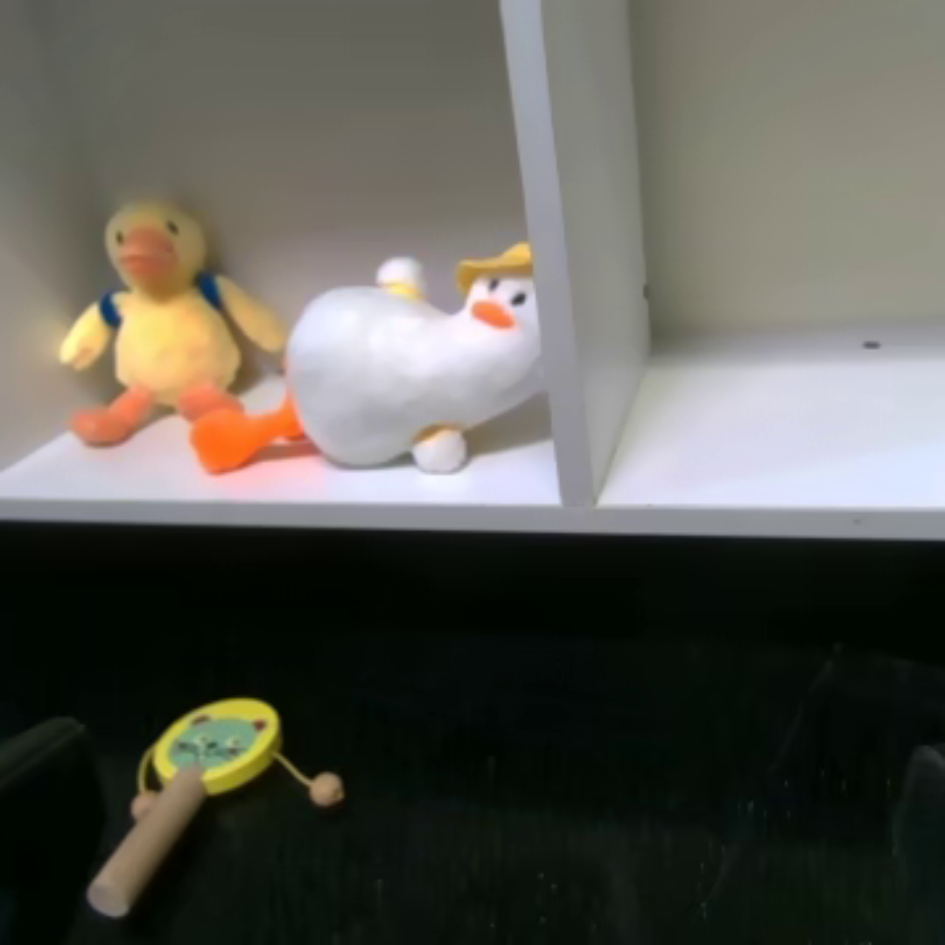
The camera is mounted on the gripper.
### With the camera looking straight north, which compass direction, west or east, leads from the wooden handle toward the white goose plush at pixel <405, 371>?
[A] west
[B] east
B

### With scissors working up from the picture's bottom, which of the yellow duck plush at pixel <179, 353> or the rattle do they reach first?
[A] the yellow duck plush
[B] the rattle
B

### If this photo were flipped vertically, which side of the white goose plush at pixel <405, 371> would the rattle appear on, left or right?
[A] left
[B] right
A

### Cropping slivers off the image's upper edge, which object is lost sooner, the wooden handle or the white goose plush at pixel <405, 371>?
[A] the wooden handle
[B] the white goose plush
B

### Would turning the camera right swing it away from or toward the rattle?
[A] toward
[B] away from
B

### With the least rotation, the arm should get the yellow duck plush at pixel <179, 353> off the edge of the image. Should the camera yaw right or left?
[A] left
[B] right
B

